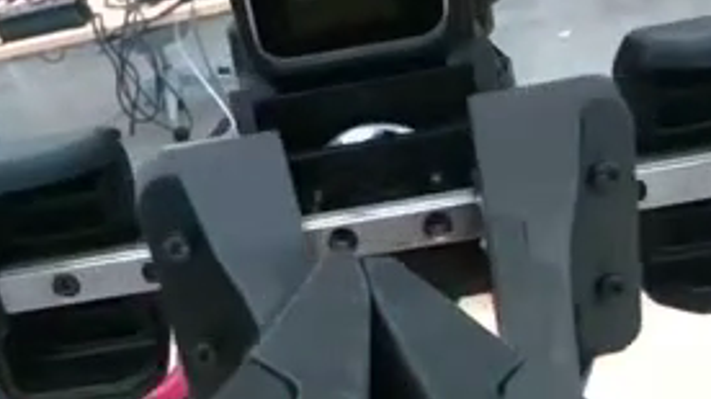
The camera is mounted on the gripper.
The camera's distance to the point at (161, 96) comes out to 3354 millimetres.
The distance from the camera to the point at (614, 276) is 166 millimetres.
Looking at the point at (184, 60) and the point at (6, 338), the one further back is the point at (184, 60).
Of the pair the point at (179, 6) and the point at (274, 153), the one farther out is the point at (179, 6).
Judging by eye, the point at (158, 160) is 159 millimetres from the camera.
The point at (614, 276) and the point at (274, 153) are 70 millimetres apart.
